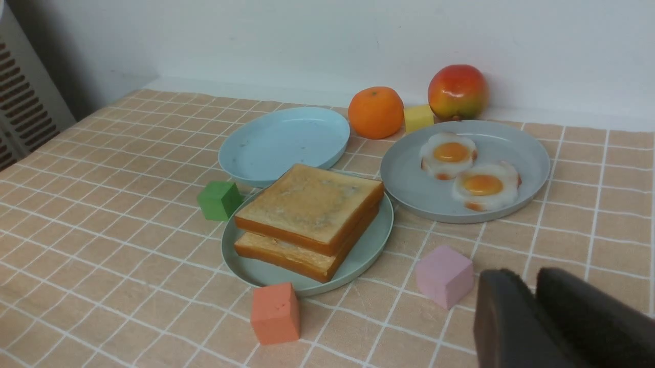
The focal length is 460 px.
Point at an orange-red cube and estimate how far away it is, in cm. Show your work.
Location: (276, 311)
Endpoints: (269, 285), (279, 343)
Size in the image = √((279 - 269)² + (343 - 285)²) = 59 px
Actual size ≈ 5.1 cm
Distance from the camera = focal length · actual size / size in the image = 460 · 5.1 / 59 = 39.8 cm
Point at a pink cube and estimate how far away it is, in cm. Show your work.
Location: (444, 269)
Endpoints: (427, 255), (464, 296)
Size in the image = √((464 - 427)² + (296 - 255)²) = 55 px
Actual size ≈ 4.7 cm
Distance from the camera = focal length · actual size / size in the image = 460 · 4.7 / 55 = 39.3 cm
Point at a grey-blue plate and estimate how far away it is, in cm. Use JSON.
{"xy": [503, 143], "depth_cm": 57.8}
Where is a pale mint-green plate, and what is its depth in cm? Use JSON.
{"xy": [258, 272], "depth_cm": 48.5}
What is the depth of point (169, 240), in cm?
56.2
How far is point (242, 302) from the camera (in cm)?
45.9
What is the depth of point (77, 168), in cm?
76.5
